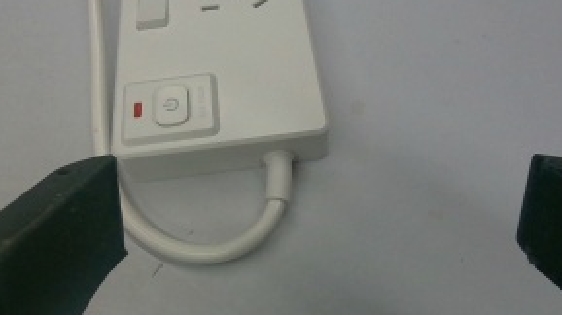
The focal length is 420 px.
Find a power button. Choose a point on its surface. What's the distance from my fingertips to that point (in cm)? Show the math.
Where the fingertips would meet: at (312, 168), depth ≈ 11.2 cm
Power button: at (170, 105), depth ≈ 16.9 cm
Ahead = object depth - fingertip depth = 16.9 - 11.2 = 5.7 cm
Right of the fingertips ≈ -5.2 cm
Down from the fingertips ≈ -2.1 cm
Distance = √(ahead² + right² + down²) = √(5.7² + (-5.2)² + (-2.1)²) = 8.0 cm
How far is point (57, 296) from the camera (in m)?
0.070
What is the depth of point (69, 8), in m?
0.232
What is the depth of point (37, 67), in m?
0.214
